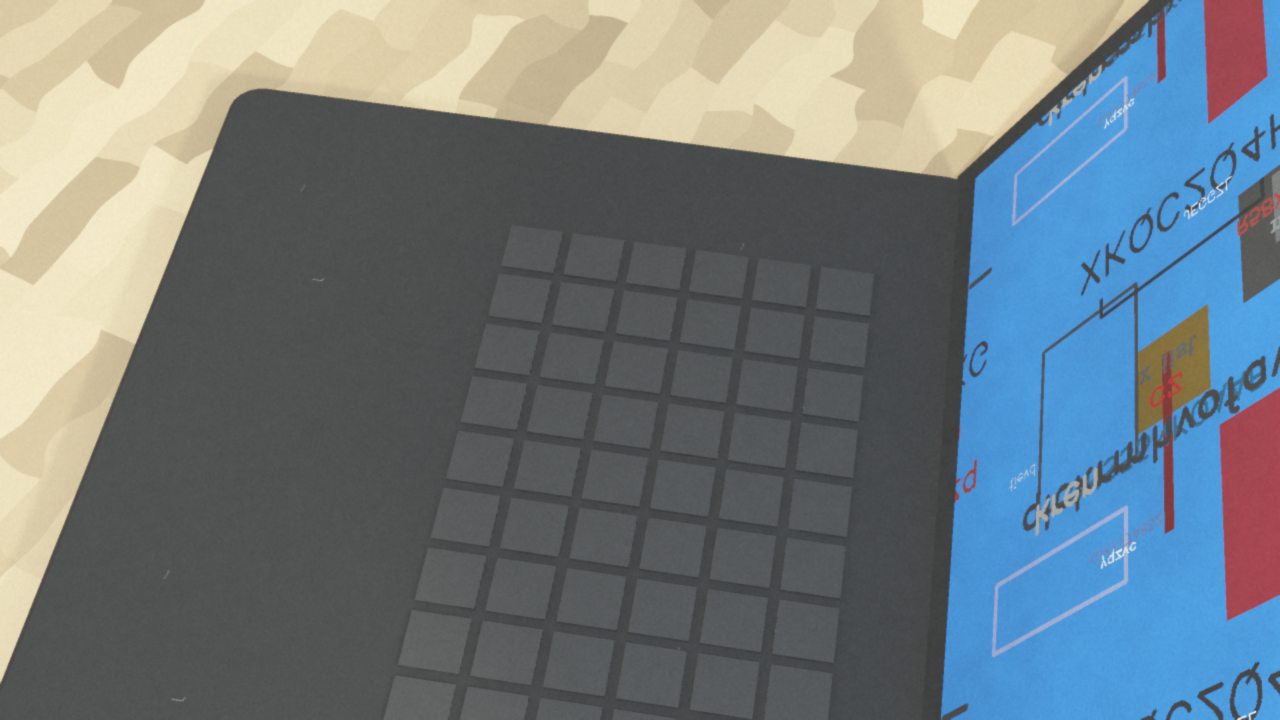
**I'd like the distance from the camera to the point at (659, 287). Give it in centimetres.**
~53.4 cm

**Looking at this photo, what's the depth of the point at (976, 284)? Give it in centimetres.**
~52.2 cm

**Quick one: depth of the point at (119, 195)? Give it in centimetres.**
~56.7 cm

